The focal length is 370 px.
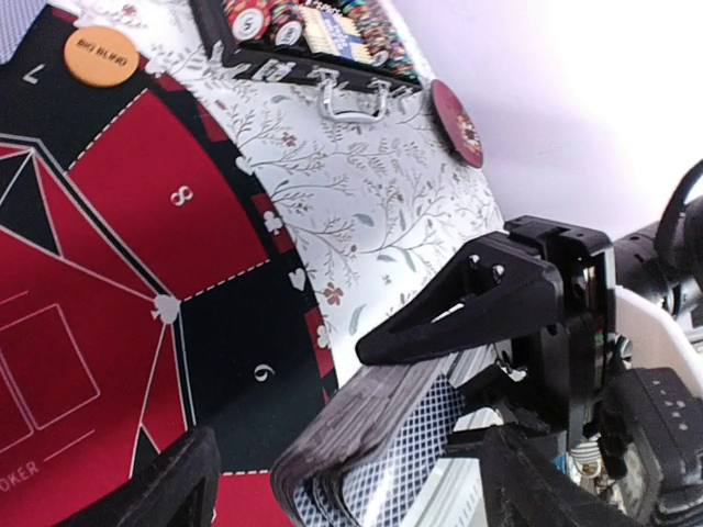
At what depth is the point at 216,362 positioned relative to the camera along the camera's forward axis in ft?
0.608

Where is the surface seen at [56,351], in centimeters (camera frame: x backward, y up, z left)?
(-12.6, -4.1, 12.7)

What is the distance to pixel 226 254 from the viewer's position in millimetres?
209

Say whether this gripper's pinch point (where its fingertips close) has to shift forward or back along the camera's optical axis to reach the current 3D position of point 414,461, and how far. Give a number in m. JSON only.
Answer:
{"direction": "forward", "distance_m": 0.030}

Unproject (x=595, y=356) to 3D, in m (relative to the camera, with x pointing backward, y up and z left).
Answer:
(-0.125, -0.039, -0.100)

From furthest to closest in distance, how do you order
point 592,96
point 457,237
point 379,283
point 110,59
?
point 592,96 > point 457,237 > point 379,283 > point 110,59

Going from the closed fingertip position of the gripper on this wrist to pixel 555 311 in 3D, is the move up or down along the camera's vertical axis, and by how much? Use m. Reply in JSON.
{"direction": "up", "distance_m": 0.033}

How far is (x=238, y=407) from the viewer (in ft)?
0.612

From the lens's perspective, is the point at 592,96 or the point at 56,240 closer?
the point at 56,240

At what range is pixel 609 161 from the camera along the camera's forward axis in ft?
1.794

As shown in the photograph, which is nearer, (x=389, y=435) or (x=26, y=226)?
(x=389, y=435)

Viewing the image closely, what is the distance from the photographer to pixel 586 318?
0.395ft

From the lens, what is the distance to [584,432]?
137mm

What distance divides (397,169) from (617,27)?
1.677 feet

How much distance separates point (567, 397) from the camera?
0.128 m

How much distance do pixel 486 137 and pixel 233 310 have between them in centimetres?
62.0

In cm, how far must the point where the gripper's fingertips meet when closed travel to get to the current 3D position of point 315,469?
1.7

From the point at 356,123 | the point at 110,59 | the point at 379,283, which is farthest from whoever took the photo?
the point at 356,123

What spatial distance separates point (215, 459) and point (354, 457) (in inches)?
1.60

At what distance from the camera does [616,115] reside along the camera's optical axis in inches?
20.03

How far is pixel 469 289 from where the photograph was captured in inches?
6.54

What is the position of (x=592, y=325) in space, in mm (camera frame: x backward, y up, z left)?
(-121, -26, -94)

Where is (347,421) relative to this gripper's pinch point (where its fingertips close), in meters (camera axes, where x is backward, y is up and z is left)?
(-0.016, 0.001, 0.001)

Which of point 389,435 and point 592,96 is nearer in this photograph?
point 389,435

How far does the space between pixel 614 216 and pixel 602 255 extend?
616 millimetres

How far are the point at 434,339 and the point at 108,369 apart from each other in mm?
142

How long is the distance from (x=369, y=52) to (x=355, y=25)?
3.9 centimetres
